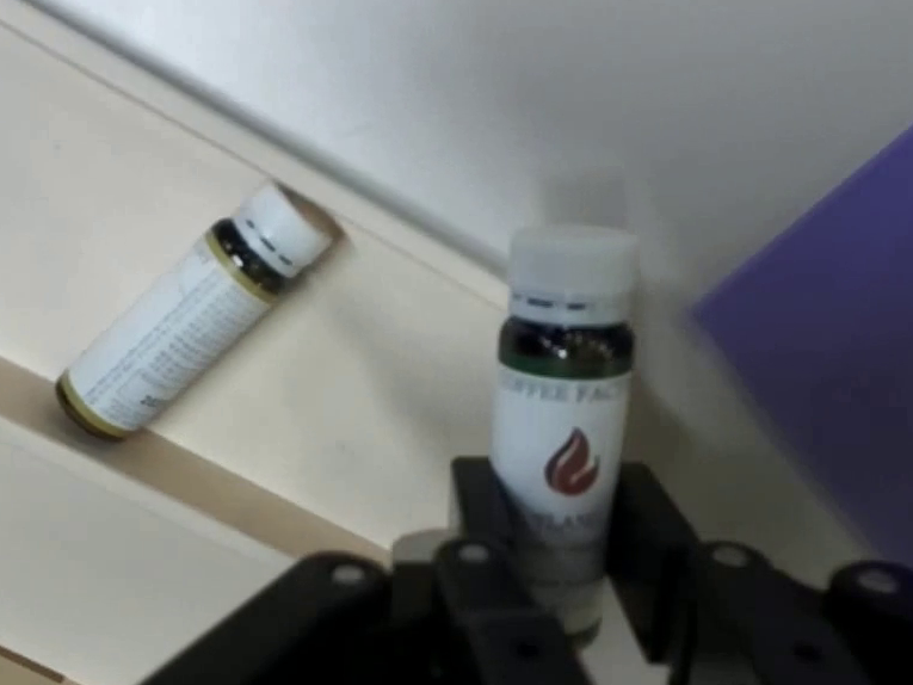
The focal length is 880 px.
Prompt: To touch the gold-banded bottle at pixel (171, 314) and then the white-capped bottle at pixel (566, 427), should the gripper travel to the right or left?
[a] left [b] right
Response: [b] right

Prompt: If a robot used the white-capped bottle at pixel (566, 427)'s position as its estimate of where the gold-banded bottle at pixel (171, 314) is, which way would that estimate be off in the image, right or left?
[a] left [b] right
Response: [b] right

